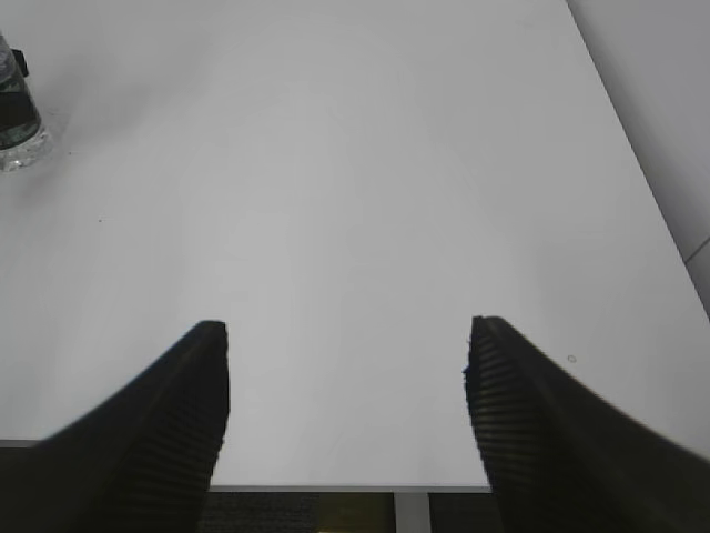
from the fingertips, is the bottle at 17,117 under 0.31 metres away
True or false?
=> false
